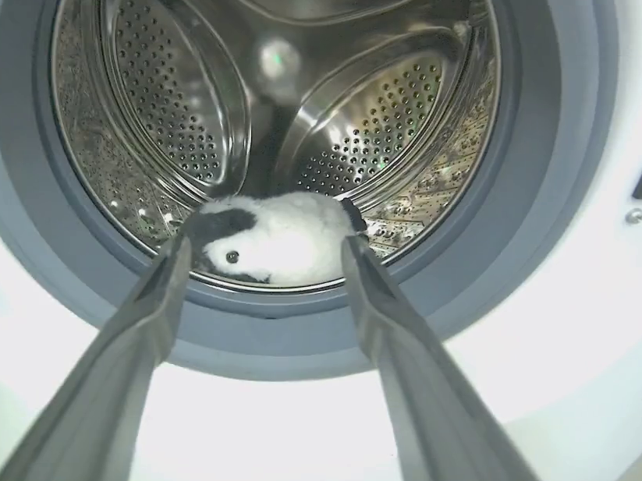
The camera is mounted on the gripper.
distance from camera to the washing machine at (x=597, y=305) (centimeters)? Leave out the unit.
26.1
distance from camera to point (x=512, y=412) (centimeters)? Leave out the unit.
29.2
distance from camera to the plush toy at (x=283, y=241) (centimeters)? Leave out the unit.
40.4
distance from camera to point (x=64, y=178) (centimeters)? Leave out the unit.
25.8
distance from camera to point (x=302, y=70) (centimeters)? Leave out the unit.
52.5
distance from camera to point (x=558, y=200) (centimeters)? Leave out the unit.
21.4
